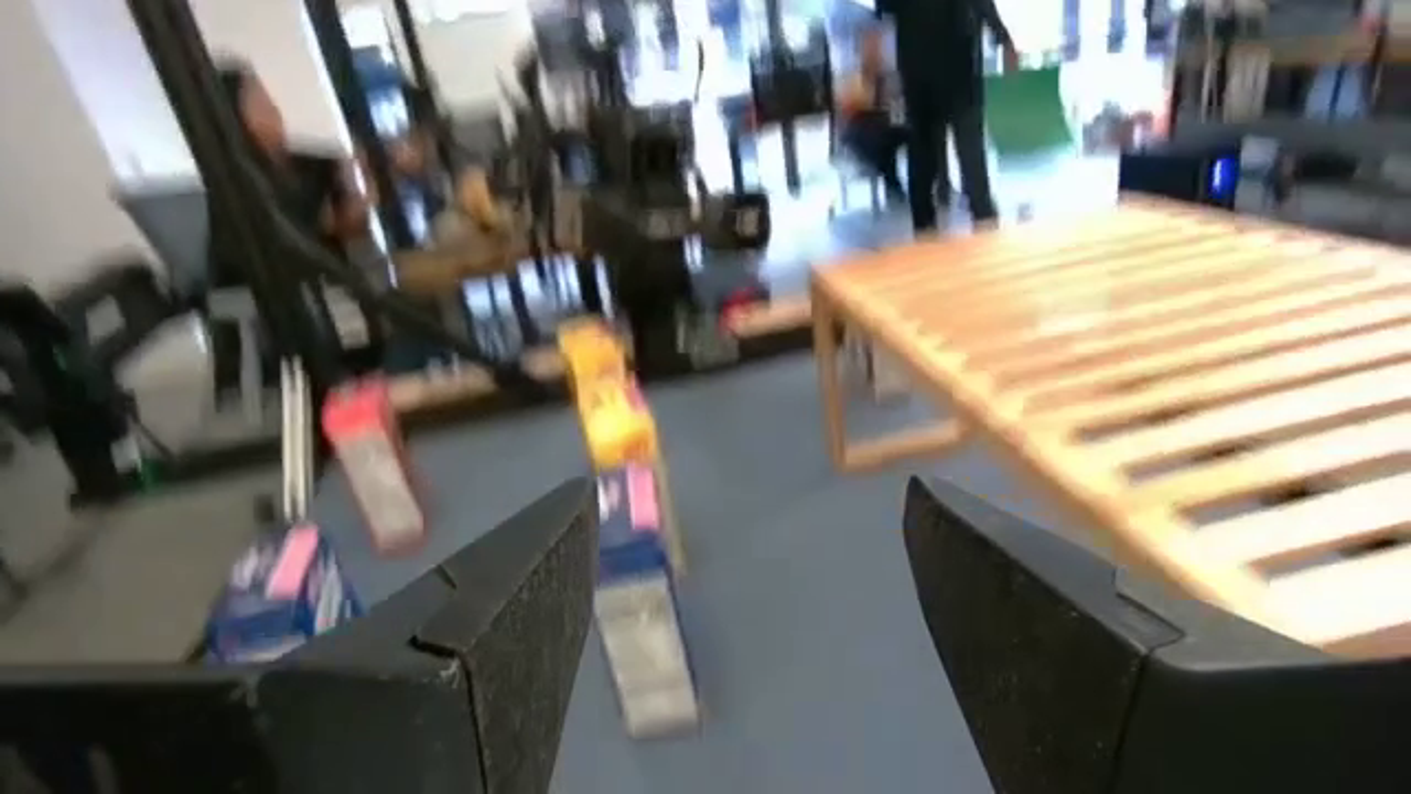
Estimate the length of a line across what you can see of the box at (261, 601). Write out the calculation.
Real span ≈ 7.0 cm
Opposite edges: (208, 628), (338, 563)
Span in pixels = √((338 − 208)² + (628 − 563)²) = 145 px
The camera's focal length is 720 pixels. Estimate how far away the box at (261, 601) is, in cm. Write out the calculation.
Distance = focal length × real span ÷ span in pixels = 720 × 7.0 ÷ 145 = 34.8 cm
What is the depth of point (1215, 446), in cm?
24.5
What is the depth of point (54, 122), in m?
3.01
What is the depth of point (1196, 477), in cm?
23.3
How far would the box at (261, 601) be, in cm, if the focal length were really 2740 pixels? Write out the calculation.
Distance = focal length × real span ÷ span in pixels = 2740 × 7.0 ÷ 145 = 132.3 cm
